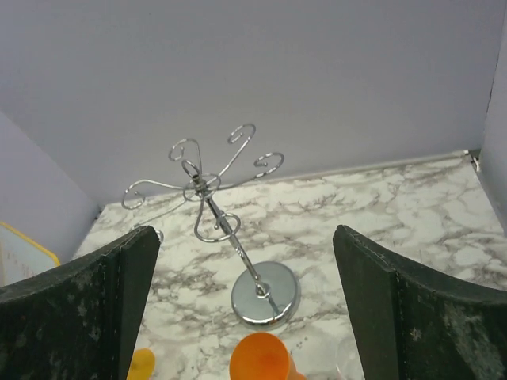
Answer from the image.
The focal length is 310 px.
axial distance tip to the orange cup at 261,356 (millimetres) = 22
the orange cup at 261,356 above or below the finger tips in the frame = below
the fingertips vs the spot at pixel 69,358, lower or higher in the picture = higher
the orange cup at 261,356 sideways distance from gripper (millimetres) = right: 14
